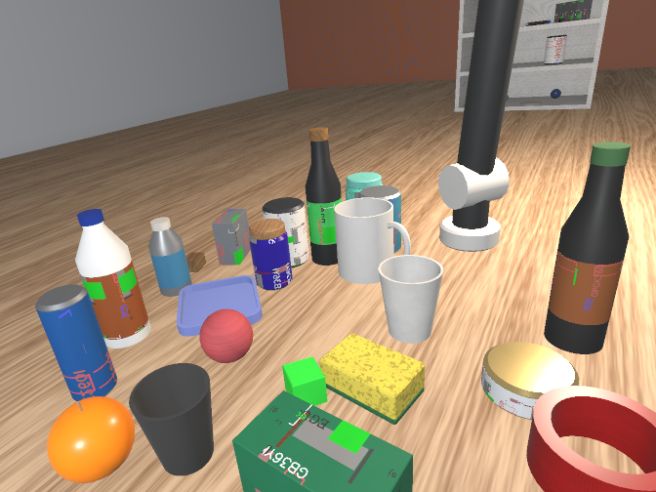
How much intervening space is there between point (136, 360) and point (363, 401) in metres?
0.305

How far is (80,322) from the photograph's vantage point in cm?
44.3

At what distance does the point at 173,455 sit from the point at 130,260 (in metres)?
0.283

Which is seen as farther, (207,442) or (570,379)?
(570,379)

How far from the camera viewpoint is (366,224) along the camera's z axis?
0.649 m

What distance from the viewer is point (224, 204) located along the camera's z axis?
1.118 metres

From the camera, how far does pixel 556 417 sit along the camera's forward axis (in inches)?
15.84

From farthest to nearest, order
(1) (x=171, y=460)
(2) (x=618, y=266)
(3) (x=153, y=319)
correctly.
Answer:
(3) (x=153, y=319), (2) (x=618, y=266), (1) (x=171, y=460)

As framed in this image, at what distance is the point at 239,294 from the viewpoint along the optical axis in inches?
26.82

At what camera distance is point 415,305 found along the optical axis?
0.519 metres

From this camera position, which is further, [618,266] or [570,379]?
[618,266]

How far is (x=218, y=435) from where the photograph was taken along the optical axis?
1.414ft

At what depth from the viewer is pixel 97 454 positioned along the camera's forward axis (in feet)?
1.177

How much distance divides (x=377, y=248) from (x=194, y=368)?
1.155ft

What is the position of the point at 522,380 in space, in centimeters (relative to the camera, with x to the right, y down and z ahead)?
(18.7, 13.0, 43.7)

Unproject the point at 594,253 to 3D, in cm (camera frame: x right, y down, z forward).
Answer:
(27.1, 0.7, 46.9)

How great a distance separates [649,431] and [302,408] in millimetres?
280
